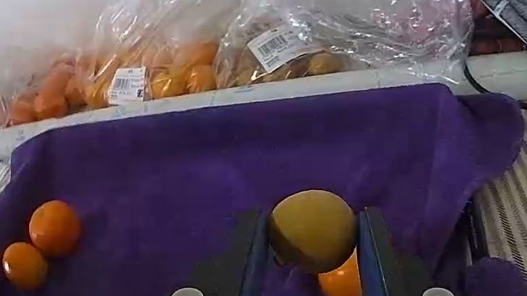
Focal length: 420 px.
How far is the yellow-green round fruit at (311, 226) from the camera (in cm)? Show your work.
Actual size ≈ 2.5 cm
Opposite edges: (305, 190), (321, 274)
Apparent size = √((321 − 305)² + (274 − 190)²) = 86 px
Distance from the camera = focal length × actual size ÷ apparent size = 420 × 2.5 ÷ 86 = 12.2 cm
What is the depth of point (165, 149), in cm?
29.7
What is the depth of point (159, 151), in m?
0.298
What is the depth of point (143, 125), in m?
0.300
